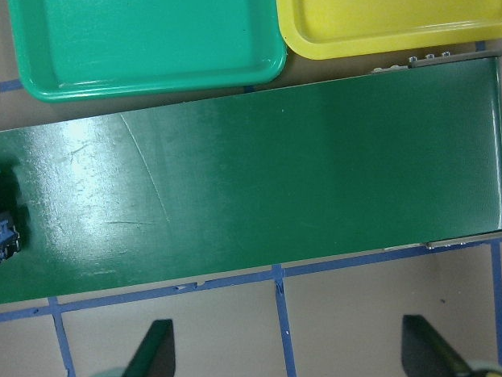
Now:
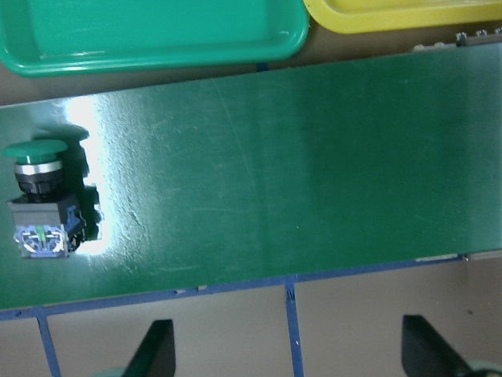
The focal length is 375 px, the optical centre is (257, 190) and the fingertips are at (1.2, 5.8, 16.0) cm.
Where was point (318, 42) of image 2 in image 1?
[296, 67]
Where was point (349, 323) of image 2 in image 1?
[333, 313]
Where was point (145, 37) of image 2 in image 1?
[148, 67]
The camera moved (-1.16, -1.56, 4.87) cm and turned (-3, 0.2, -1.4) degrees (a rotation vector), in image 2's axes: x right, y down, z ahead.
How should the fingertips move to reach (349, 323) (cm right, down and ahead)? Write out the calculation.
Match in image 1: (333, 313)
Lens distortion: small
With the camera's turn undone = (333, 313) rotated by (3, -0.2, 1.4) degrees = (328, 293)
Shift in y = 293 - 323 = -30 px
Pixels from centre = 293 - 190 = 103 px
Depth = (focal length * move down - pixels from centre * move ahead) / shift = (375 * (-1.56) - 103 * 4.87) / (-30) = (-585 - 501.61) / (-30) = -1086.61 / (-30) = 36.2 cm
Right of the camera = (x - centre x) * depth / focal length = (349 - 257) * 36.2 / 375 = 8.9 cm
Down from the camera = (y - centre y) * depth / focal length = (323 - 190) * 36.2 / 375 = 12.8 cm
Offset = (right, down, depth) - fingertips = (8.9, 12.8, 36.2) - (1.2, 5.8, 16.0) = (7.7, 7.0, 20.2) cm
Between the fingers? no
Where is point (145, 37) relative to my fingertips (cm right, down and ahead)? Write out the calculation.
Match in image 1: (148, 67)
Lens distortion: small
With the camera's turn undone = (148, 67) rotated by (3, -0.2, 1.4) degrees = (148, 42)
Shift in y = 42 - 37 = 5 px, too small to triangulate
Estimated depth ≈ 31.8 cm
Right of the camera = (x - centre x) * depth / focal length = (145 - 257) * 31.8 / 375 = -9.5 cm
Down from the camera = (y - centre y) * depth / focal length = (37 - 190) * 31.8 / 375 = -13.0 cm
Offset = (right, down, depth) - fingertips = (-9.5, -13.0, 31.8) - (1.2, 5.8, 16.0) = (-10.7, -18.8, 15.8) cm
Between the fingers? no
